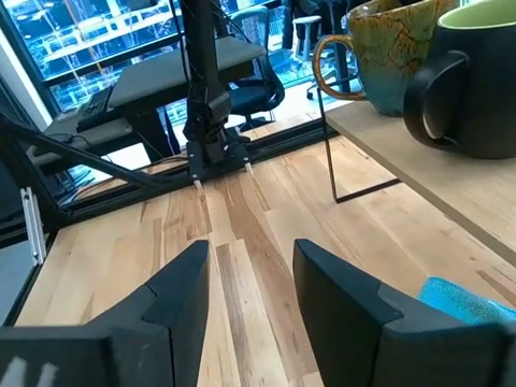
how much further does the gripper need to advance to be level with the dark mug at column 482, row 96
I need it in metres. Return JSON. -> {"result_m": 0.158}
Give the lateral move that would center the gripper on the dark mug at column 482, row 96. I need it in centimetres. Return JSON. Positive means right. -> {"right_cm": 17.4}
